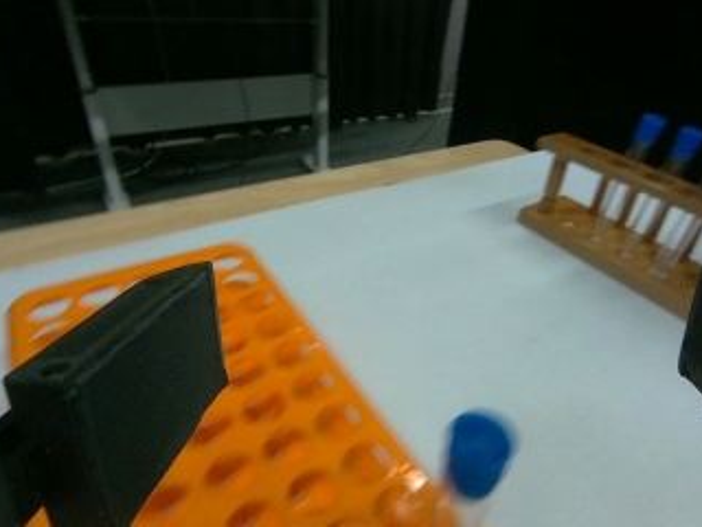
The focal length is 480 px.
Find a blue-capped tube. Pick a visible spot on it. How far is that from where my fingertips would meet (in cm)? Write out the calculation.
Where the fingertips would meet: at (446, 296), depth: about 11.4 cm
Blue-capped tube: at (477, 451), depth: about 11.2 cm
Ahead = object depth - fingertip depth = 11.2 - 11.4 = -0.2 cm
Right of the fingertips: about 0.7 cm
Down from the fingertips: about 3.7 cm
Straight-line distance = sqrt(ahead^2 + right^2 + down^2) = sqrt((-0.2)^2 + 0.7^2 + 3.7^2) = 3.8 cm
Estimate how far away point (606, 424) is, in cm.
27.1
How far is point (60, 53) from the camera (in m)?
1.654
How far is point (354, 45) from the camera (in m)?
2.273
